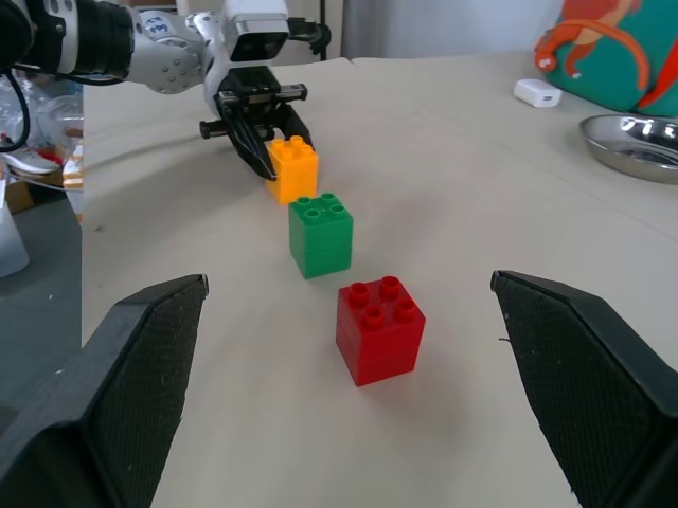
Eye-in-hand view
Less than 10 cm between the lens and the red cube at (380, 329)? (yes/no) no
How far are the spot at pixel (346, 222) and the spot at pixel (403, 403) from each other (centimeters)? 10.7
